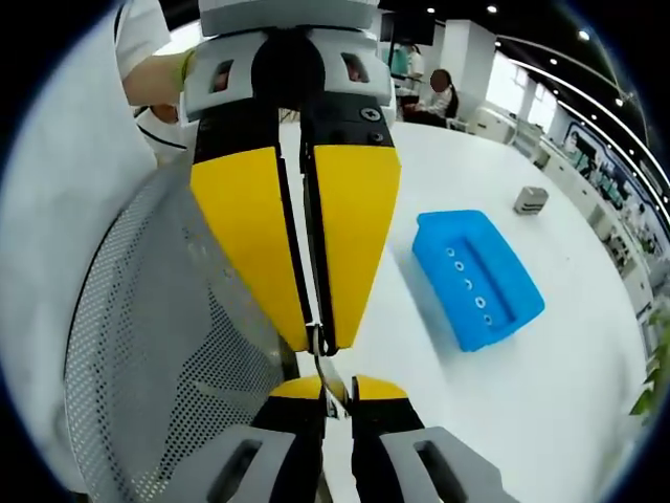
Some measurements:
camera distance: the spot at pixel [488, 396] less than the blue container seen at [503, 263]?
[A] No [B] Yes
[B] Yes
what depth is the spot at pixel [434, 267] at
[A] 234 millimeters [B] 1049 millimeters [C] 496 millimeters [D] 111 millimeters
[A] 234 millimeters
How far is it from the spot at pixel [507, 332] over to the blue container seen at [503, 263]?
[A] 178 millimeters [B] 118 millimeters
[B] 118 millimeters
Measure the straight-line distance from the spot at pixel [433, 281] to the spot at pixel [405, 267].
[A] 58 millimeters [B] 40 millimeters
[B] 40 millimeters
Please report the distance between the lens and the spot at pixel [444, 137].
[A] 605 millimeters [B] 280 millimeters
[A] 605 millimeters
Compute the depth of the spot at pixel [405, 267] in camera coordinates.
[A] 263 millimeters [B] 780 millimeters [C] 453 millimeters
[A] 263 millimeters
